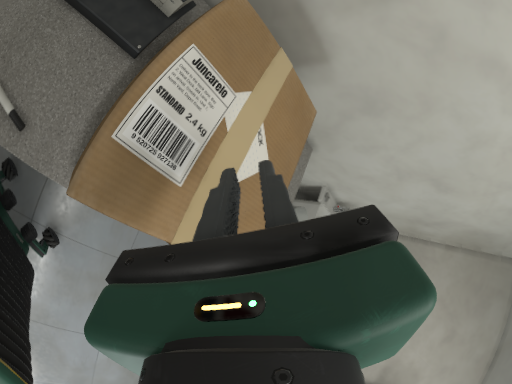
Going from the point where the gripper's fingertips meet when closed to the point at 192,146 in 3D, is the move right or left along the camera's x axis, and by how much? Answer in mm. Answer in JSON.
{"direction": "left", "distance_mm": 70}

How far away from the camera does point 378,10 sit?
296mm

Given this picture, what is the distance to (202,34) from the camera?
214 millimetres

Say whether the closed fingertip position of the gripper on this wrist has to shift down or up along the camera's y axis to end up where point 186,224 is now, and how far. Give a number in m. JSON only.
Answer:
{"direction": "down", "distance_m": 0.054}

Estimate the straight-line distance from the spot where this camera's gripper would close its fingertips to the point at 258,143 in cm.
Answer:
15.5

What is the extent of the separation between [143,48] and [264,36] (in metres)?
0.261

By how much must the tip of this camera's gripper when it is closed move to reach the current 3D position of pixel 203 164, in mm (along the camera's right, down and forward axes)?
(-60, -21, 73)

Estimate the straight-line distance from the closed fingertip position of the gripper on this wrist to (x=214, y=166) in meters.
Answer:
0.100

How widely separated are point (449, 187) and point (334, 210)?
2.886 ft

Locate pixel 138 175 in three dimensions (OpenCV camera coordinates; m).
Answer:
(-0.123, -0.017, 0.198)

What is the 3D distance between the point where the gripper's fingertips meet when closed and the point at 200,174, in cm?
9.6

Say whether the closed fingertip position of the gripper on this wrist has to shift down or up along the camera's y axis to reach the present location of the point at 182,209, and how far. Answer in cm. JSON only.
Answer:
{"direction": "down", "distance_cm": 3.4}

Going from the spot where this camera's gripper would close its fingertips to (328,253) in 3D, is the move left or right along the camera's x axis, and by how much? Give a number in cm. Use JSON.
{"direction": "right", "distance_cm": 2.7}

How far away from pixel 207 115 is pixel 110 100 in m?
0.282

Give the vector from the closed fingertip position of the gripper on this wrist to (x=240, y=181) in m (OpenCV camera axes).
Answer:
(-0.017, -0.002, 0.126)

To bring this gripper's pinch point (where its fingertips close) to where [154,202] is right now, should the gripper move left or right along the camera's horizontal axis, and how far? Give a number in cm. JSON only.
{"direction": "left", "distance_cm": 10.7}

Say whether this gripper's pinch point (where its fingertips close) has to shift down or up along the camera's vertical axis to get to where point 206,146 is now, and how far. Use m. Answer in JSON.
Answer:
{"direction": "up", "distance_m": 0.044}

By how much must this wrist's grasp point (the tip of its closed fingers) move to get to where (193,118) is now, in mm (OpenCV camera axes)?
(-69, -74, 49)

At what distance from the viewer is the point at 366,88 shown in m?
0.537

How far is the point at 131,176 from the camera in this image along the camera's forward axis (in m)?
0.192
